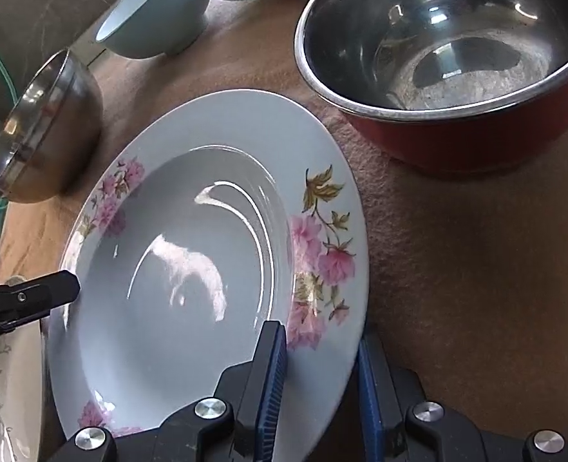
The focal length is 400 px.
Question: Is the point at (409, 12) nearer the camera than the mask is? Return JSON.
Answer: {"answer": null}

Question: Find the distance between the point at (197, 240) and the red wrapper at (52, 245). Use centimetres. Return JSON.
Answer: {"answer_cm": null}

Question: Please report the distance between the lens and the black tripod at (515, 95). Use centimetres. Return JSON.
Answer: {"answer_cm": null}

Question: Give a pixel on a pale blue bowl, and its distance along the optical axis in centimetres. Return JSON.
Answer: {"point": [163, 16], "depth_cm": 24.8}

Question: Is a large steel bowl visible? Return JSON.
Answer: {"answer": true}

